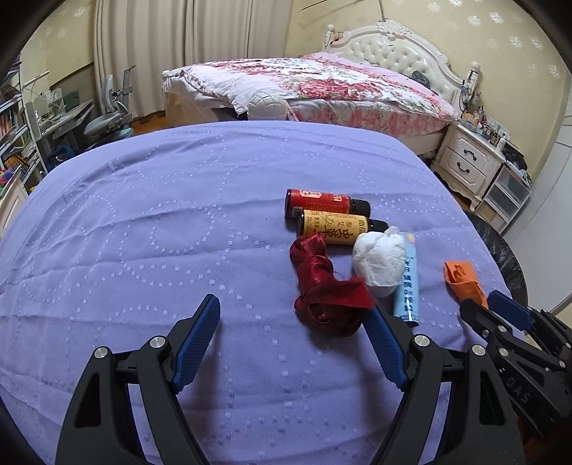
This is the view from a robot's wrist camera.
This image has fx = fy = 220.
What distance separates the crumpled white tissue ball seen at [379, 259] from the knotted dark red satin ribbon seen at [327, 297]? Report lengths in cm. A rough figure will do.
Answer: 4 centimetres.
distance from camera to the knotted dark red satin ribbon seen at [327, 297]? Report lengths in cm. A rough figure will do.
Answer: 11 centimetres.
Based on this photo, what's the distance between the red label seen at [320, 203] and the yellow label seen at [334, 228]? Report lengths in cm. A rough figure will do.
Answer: 3 centimetres.
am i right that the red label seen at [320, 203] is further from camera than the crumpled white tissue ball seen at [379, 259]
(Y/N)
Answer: Y.
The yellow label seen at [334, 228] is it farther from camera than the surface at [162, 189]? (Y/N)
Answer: N.
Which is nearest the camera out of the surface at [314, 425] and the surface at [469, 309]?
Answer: The surface at [314, 425].
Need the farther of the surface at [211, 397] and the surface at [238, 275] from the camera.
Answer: The surface at [238, 275].
